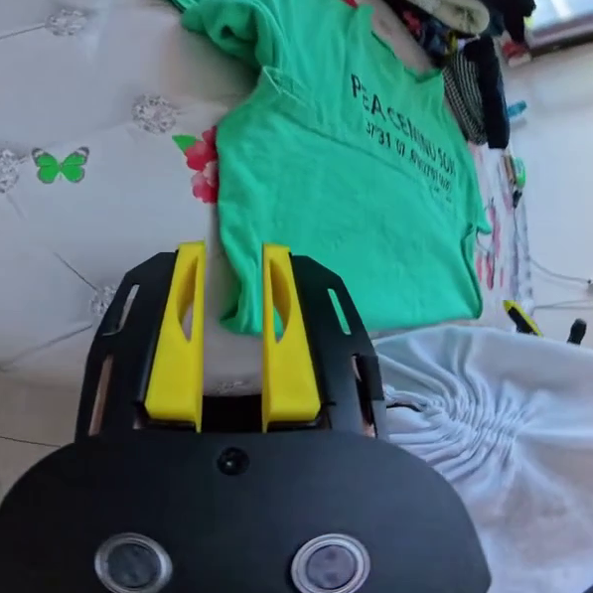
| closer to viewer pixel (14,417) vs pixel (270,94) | pixel (14,417) |
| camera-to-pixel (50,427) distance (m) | 0.163 |
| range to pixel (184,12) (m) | 0.189 |
